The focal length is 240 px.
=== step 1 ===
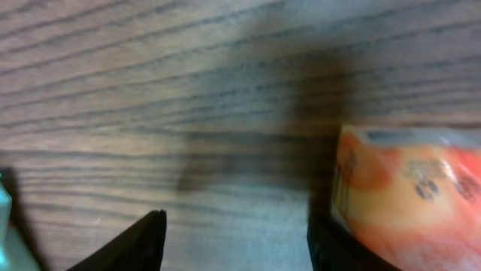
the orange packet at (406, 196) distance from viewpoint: 3.2 in
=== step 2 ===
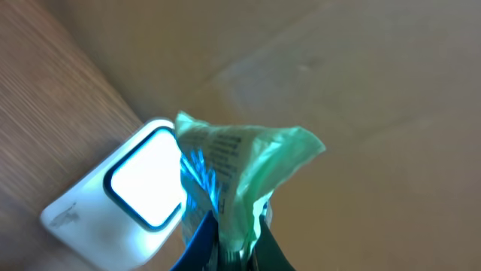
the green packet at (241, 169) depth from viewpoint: 3.1 in
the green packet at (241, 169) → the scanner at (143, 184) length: 6.5 in
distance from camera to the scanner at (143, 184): 8.5 in
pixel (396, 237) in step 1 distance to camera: 3.3 in
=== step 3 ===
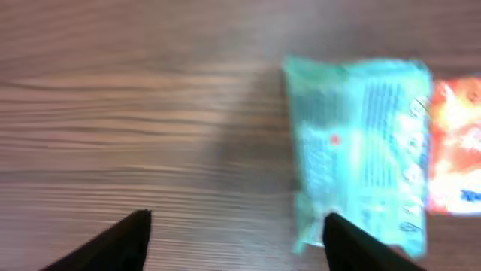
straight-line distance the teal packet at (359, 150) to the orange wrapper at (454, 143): 1.9 in
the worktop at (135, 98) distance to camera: 6.5 in
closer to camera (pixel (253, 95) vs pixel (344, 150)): pixel (344, 150)
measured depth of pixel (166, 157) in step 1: 4.1 in
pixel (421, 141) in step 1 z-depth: 3.2 in
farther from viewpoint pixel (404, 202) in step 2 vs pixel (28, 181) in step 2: pixel (404, 202) in step 2
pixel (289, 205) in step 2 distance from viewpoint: 13.6 in
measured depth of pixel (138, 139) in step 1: 4.1 in
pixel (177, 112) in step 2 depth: 12.6 in
